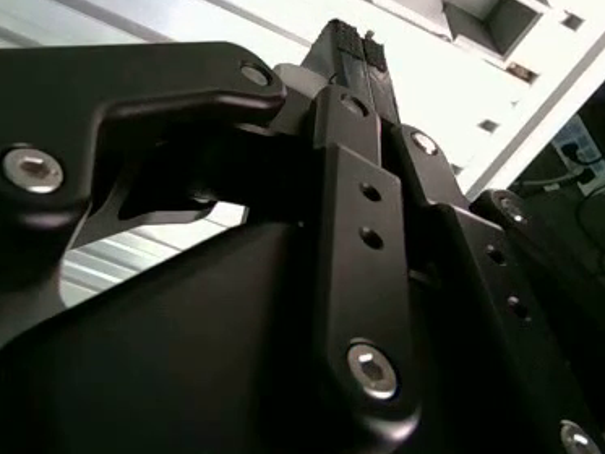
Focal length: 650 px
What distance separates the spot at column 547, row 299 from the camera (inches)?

4.5 in

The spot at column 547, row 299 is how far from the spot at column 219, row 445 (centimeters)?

7.2 cm

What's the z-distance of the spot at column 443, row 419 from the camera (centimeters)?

8.2 cm

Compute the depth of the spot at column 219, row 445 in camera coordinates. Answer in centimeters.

6.4 cm

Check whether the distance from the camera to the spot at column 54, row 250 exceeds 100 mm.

no

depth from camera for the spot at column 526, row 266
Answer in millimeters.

118 mm

